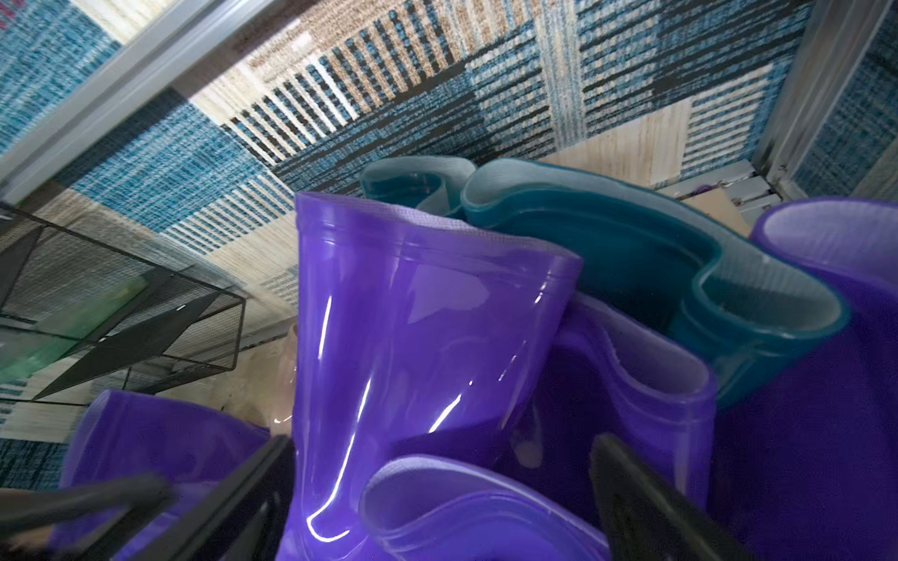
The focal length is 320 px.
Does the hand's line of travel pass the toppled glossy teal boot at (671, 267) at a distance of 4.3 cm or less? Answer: No
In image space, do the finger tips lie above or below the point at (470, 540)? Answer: Above
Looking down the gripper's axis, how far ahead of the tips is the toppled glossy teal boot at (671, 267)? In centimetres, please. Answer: 7.0 cm
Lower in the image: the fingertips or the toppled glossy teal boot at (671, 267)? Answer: The fingertips
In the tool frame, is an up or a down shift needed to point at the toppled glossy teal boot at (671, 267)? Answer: Up
